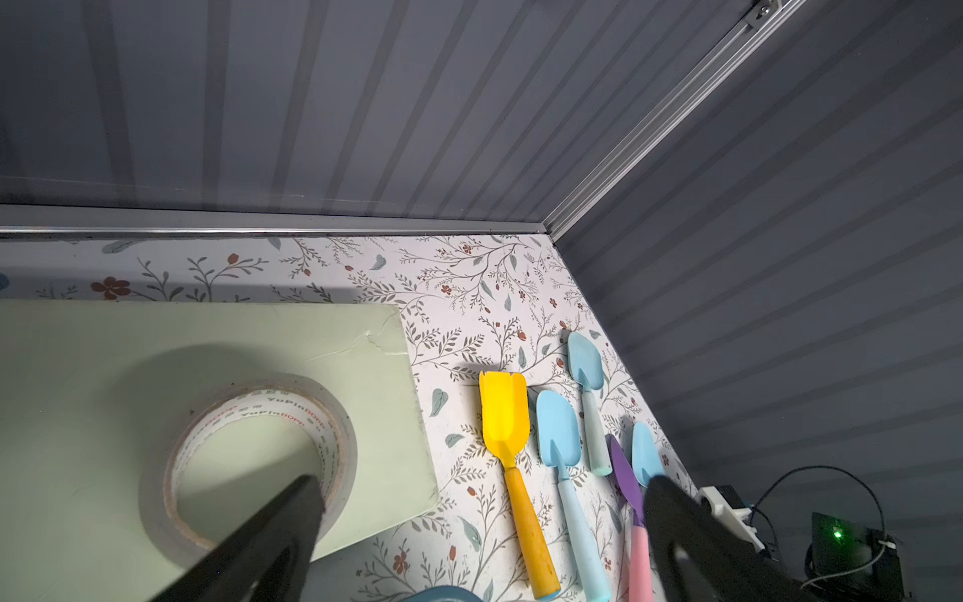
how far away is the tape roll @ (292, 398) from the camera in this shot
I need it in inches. 8.4 inches
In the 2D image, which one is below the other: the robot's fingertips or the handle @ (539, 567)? The handle @ (539, 567)
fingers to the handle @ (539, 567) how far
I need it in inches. 10.9 inches
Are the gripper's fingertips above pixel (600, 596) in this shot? Yes
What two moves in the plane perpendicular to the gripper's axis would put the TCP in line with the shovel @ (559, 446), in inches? Right 3.8 inches, then down 9.6 inches
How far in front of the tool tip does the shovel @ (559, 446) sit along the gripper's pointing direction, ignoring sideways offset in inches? 8.9 inches
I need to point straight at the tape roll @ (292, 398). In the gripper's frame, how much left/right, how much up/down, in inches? Left 4.7 inches, then down 2.4 inches
